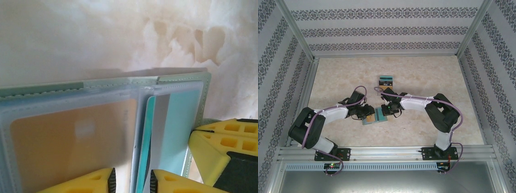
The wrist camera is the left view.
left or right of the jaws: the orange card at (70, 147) It's left for the orange card at (70, 147).
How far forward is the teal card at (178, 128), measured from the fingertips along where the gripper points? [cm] 4.6 cm forward.
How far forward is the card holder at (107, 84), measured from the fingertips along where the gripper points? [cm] Looks like 1.8 cm.
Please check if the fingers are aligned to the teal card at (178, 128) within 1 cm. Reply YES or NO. NO
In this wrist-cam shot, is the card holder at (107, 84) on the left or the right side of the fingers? Easy: left.
